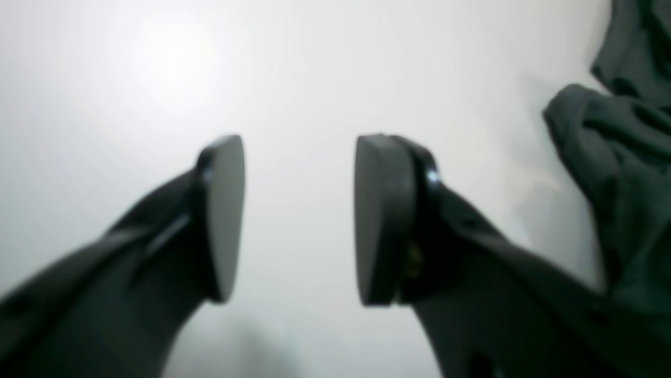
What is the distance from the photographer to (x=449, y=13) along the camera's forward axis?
0.926 feet

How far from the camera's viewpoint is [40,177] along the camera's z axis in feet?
0.516

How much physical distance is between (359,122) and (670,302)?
0.240m

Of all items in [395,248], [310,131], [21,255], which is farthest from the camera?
[310,131]

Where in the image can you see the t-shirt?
(658,159)

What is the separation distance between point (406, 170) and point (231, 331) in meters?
0.132

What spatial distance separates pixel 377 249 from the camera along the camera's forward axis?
91 mm

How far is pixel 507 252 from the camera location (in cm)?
7.5

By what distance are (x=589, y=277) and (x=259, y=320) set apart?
234mm

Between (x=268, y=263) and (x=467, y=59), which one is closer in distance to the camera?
(x=268, y=263)

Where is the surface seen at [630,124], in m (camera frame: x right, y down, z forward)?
(0.220, -0.049, 0.315)

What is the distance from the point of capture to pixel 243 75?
0.674 feet

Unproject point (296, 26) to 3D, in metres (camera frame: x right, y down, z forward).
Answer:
(-0.022, -0.092, 0.224)

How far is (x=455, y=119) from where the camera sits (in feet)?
0.871

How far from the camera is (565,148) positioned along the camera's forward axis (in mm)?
300

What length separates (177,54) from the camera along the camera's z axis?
192mm

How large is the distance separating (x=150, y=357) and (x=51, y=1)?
0.176m
